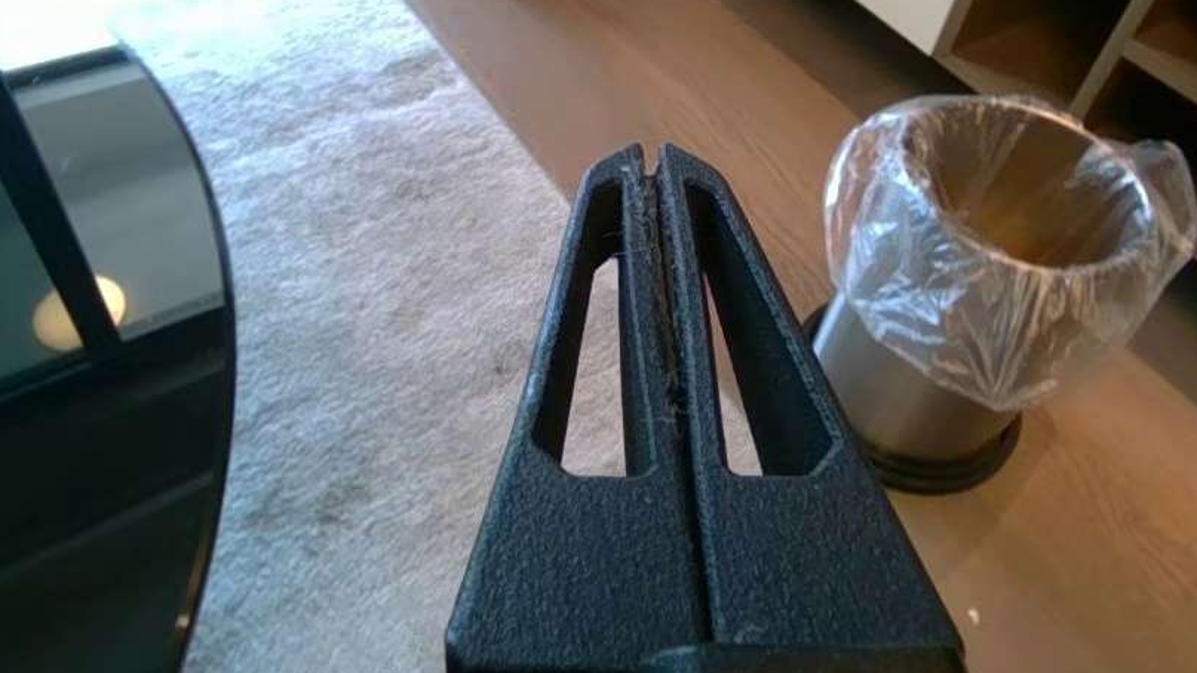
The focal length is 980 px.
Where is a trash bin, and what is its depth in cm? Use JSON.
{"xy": [998, 332], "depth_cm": 67.3}
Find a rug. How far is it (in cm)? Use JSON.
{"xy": [392, 206], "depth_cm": 110.0}
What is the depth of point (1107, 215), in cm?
77.3
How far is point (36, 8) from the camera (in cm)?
58.4
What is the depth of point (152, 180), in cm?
49.8
